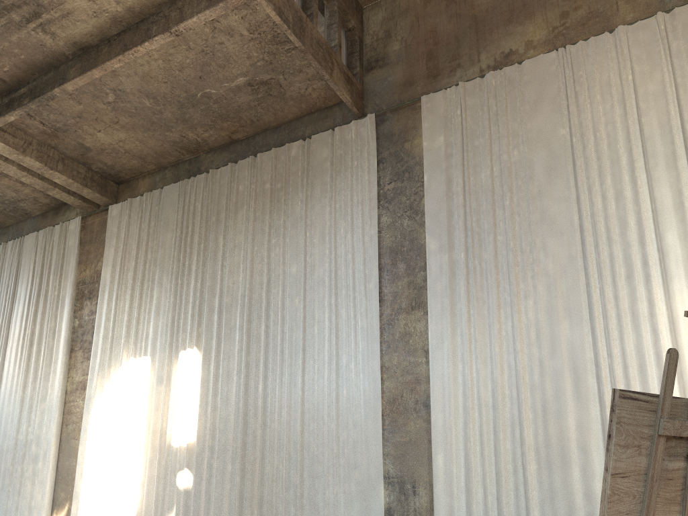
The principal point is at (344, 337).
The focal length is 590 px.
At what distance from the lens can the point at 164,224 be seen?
552 inches

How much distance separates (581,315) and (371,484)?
168 inches

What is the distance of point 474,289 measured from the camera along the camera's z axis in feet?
31.9

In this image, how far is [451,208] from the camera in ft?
34.0

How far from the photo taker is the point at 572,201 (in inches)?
365

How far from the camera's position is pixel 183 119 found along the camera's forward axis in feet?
42.5

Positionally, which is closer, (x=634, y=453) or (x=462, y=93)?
(x=634, y=453)

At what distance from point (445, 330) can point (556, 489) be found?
2.99 metres

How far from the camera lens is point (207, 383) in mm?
12162

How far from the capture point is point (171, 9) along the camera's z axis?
32.6 feet

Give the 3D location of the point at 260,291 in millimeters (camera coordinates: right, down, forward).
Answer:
(-1706, -950, 12046)

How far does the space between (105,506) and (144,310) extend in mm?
4403

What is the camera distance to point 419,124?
11.3 meters

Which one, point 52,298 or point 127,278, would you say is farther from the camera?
point 52,298

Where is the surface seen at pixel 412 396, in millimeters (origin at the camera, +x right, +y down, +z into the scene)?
(1167, 998, 10008)

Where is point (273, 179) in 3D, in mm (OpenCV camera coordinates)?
(-1518, -3387, 12647)

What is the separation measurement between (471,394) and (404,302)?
217cm

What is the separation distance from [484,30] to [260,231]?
19.0ft

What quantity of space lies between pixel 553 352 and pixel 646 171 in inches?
121

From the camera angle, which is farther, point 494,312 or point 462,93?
point 462,93

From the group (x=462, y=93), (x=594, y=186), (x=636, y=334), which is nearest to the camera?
(x=636, y=334)

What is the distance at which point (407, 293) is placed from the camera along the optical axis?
34.6ft

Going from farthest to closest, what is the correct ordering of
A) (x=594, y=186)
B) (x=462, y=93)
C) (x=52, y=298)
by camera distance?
(x=52, y=298)
(x=462, y=93)
(x=594, y=186)
